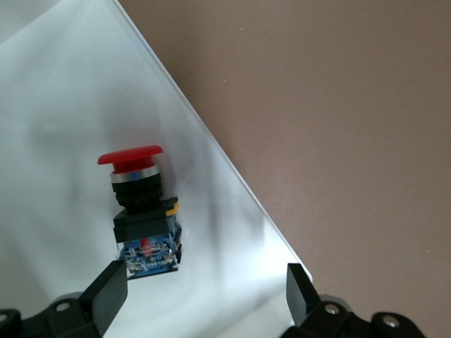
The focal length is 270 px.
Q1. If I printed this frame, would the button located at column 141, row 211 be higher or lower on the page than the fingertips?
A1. In the frame, the button located at column 141, row 211 appears higher than the fingertips.

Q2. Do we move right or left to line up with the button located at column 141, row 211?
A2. I'd say left.

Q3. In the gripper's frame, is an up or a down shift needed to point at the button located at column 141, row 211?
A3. The gripper should go up.

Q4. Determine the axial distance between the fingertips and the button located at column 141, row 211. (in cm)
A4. It's 0.7 cm.

